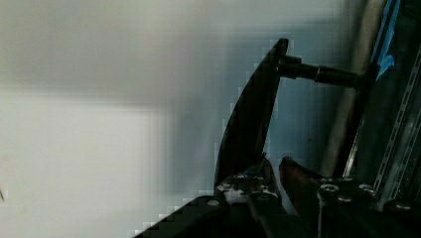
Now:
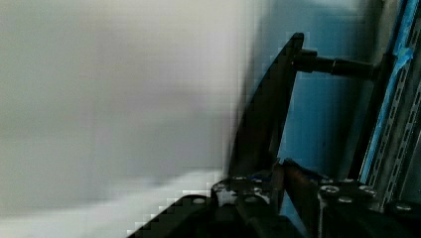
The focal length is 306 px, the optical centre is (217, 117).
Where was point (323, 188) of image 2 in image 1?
on the gripper
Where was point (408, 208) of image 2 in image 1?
on the gripper
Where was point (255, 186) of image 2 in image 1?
on the gripper
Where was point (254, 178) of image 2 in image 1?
on the gripper
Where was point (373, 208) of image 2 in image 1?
on the gripper
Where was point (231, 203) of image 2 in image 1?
on the gripper
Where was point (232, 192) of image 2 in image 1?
on the gripper
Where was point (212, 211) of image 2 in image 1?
on the gripper
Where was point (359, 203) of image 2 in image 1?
on the gripper
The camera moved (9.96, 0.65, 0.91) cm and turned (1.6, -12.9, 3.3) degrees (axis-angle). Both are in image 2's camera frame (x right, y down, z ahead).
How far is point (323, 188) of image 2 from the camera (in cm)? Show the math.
In image 1: it moves with the camera, so can't triangulate
Estimated depth ≈ 12.5 cm
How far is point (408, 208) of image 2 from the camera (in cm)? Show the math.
In image 1: it moves with the camera, so can't triangulate
Estimated depth ≈ 10.4 cm
